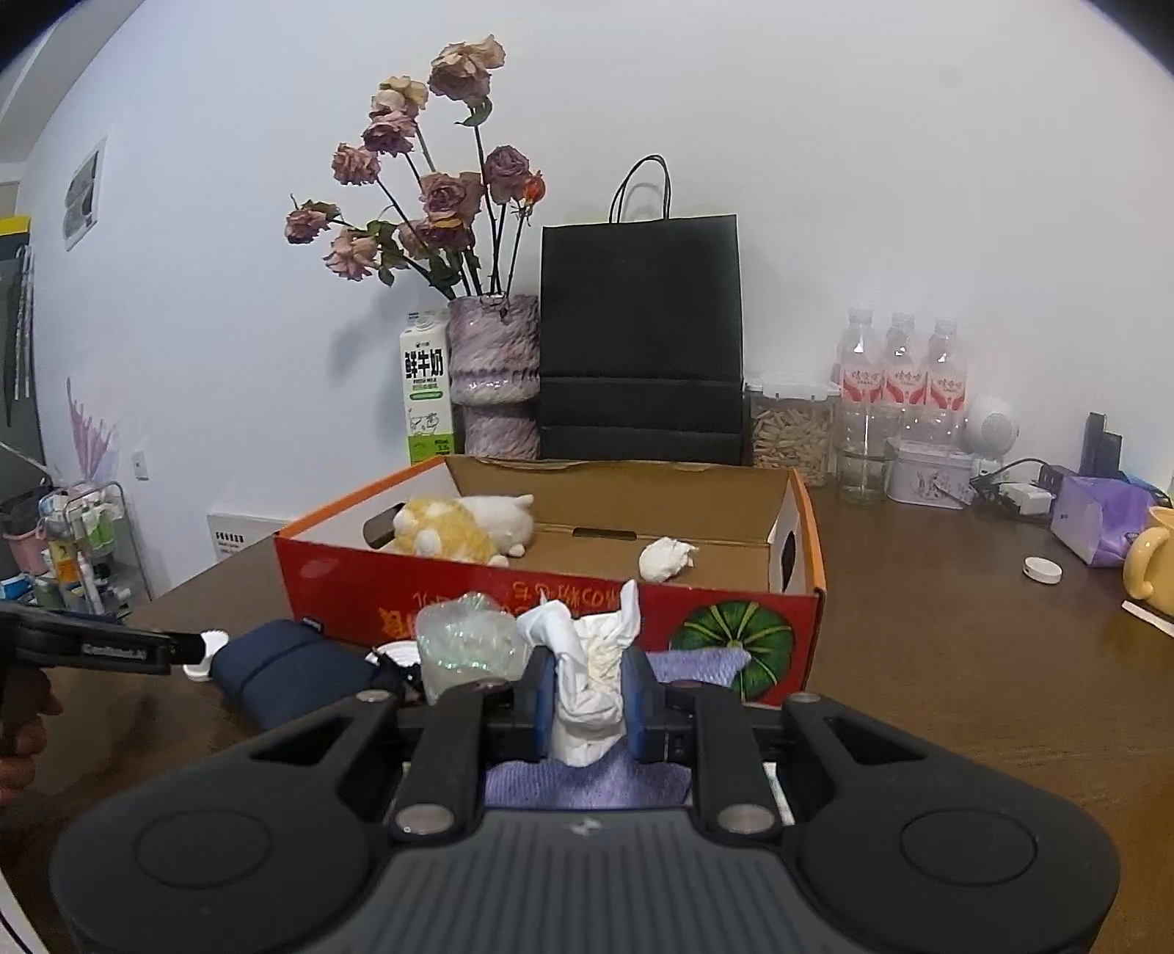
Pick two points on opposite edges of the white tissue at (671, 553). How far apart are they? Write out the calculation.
Real size ≈ 4.3 cm
Opposite edges: (640, 572), (689, 544)
Size in the image = √((689 − 640)² + (572 − 544)²) = 56 px
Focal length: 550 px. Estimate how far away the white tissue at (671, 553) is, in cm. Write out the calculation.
Distance = focal length × real size / size in the image = 550 × 4.3 / 56 = 42.2 cm
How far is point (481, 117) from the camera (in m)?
0.461
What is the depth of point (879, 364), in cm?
62.3
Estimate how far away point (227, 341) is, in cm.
99.3
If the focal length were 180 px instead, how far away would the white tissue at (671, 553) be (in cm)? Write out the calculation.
Distance = focal length × real size / size in the image = 180 × 4.3 / 56 = 13.8 cm
